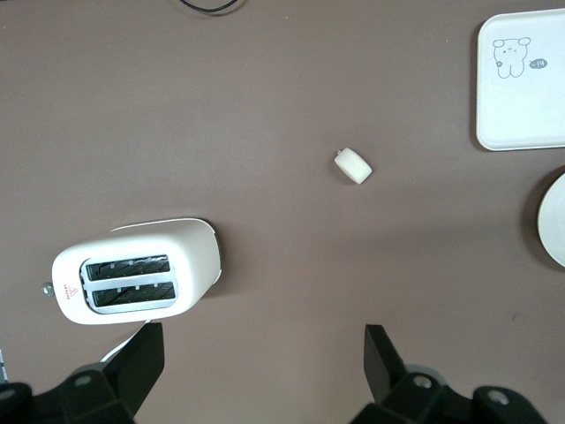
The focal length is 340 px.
range to point (325,404) (metres):
0.684
the tray @ (525,79) camera distance (metres):
0.577
point (117,281) distance from viewpoint (metres):
0.535
camera-to-point (298,15) distance (metres):
0.590
